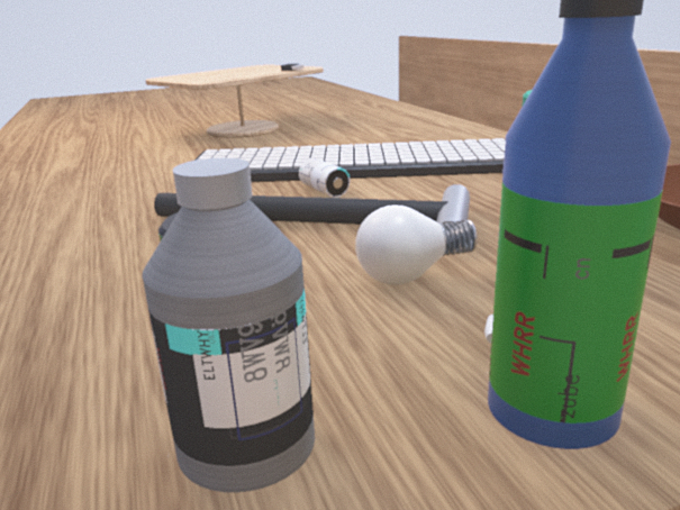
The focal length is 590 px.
### Could you tell me how far apart the bottle at (x=577, y=230) and the surface at (x=221, y=362) really are, in millimeters?
150 mm.

### At what distance from the camera does the keyboard at (x=374, y=158) appear, in millimeters?
745 mm.

### So how far away from us is the bottle at (x=577, y=230) in this picture, in millimeters?
235 mm.

### For this image, determine the depth of the surface at (x=570, y=253). Use millimeters.
239 mm.

### Depth order question: does the surface at (x=310, y=183) come after the surface at (x=616, y=144) going away from the camera? Yes or no?
Yes.

